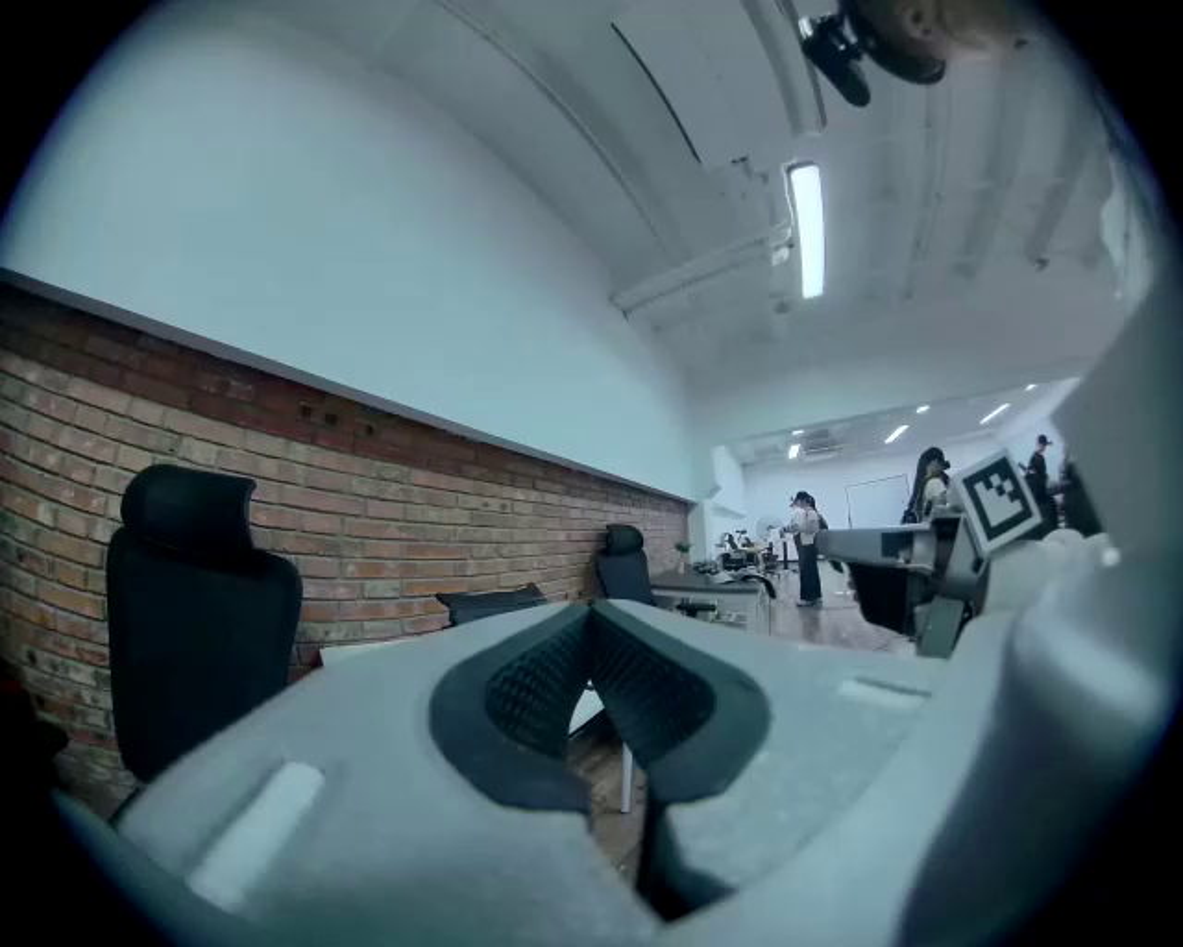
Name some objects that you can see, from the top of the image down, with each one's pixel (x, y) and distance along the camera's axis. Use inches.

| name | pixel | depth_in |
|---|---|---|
| black office chair | [621, 563] | 59.6 |
| gray desk | [749, 598] | 54.5 |
| black office chair | [463, 607] | 21.7 |

